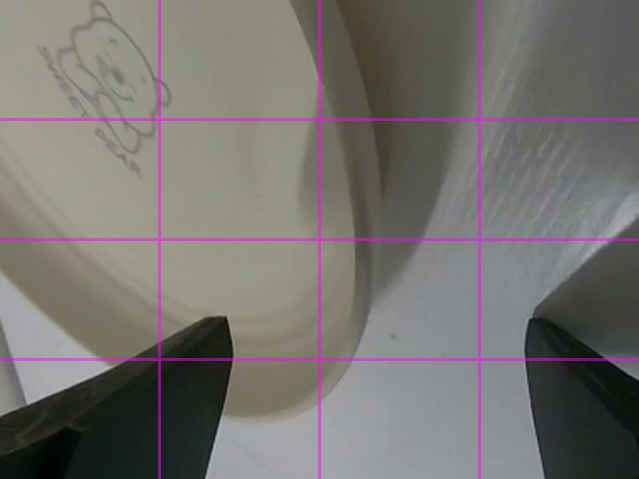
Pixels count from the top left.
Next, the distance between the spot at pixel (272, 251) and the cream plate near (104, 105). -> 2.5 inches
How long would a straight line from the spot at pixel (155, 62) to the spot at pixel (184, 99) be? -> 0.4 inches
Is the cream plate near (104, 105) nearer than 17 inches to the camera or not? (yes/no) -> yes
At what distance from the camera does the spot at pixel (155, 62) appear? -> 6.6 inches
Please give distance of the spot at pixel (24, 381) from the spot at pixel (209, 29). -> 13.2 inches
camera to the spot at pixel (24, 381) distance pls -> 16.3 inches
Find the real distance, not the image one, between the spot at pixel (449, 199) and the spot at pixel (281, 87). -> 1.7 inches
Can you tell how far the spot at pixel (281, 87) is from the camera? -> 5.6 inches
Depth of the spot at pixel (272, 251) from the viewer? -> 7.0 inches
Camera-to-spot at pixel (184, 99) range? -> 6.6 inches
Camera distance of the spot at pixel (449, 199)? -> 5.3 inches
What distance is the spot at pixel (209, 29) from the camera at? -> 5.8 inches
